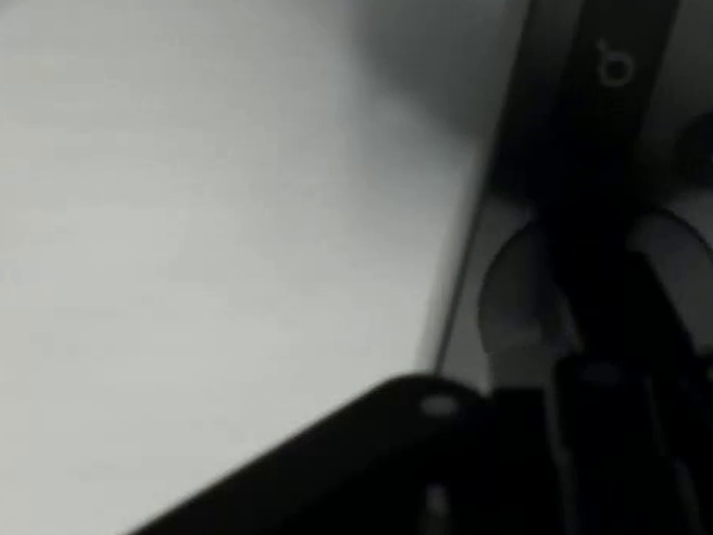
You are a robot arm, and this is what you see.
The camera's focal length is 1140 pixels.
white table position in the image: [81, 286]
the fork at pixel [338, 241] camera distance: not in this picture
